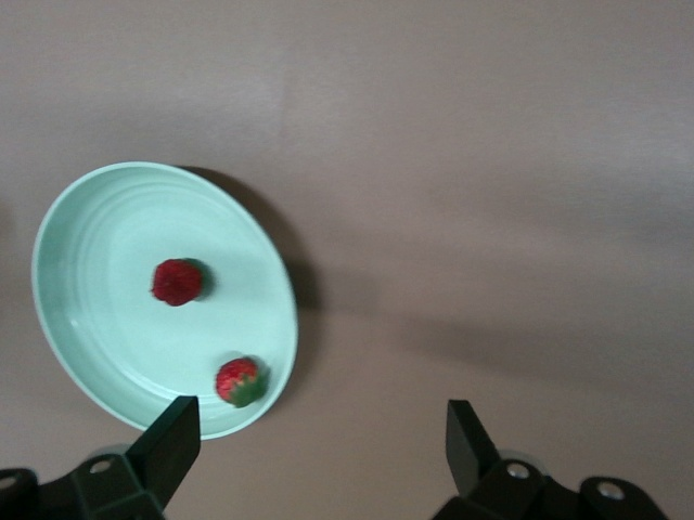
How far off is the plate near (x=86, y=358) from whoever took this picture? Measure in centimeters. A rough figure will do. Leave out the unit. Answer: 32
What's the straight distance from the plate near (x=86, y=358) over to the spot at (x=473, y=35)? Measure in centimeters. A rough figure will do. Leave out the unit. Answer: 35
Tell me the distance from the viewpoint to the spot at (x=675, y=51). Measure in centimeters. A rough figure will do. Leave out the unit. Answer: 21
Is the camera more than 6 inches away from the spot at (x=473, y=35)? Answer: Yes.
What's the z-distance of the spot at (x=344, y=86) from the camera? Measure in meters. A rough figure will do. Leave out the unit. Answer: 0.25
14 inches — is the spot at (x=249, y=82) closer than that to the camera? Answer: Yes.
